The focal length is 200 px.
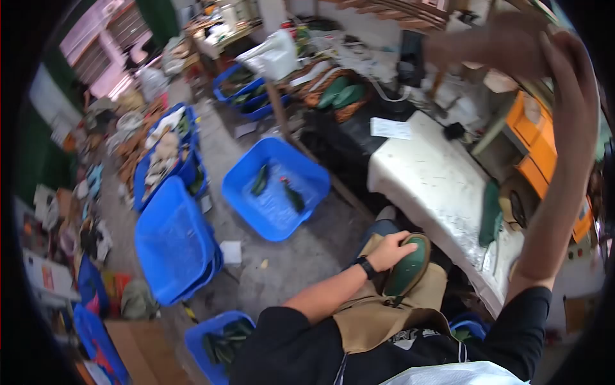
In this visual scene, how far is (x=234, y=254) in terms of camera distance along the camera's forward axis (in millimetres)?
1168

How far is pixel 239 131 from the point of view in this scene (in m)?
1.44

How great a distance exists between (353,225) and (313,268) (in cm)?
35.0

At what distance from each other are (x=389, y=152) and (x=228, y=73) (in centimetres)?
158.3

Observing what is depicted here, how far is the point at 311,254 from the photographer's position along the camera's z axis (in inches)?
44.44

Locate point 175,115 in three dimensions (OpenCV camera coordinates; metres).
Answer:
(-1.249, -0.634, 1.334)

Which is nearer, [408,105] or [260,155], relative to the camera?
[408,105]

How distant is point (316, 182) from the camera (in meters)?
1.19

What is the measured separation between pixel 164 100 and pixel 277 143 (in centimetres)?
182.7

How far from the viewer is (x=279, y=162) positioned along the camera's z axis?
1307mm

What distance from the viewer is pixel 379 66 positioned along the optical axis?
0.70m

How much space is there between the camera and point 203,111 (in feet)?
5.23

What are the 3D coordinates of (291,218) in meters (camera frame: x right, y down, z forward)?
(-0.149, 0.189, 1.187)

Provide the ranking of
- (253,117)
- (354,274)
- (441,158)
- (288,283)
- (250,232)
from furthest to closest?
(253,117) > (250,232) > (288,283) > (441,158) > (354,274)

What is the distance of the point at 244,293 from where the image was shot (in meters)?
1.05

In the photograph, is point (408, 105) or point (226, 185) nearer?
point (408, 105)

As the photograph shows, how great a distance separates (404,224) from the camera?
822mm

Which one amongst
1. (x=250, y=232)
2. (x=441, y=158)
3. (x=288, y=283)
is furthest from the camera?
(x=250, y=232)

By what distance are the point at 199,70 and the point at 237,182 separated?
4.851 feet

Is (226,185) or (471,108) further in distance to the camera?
(226,185)

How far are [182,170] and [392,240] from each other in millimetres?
1109

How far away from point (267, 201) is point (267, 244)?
283 mm

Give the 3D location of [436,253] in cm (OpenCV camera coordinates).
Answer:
(46.0, 25.2, 62.2)
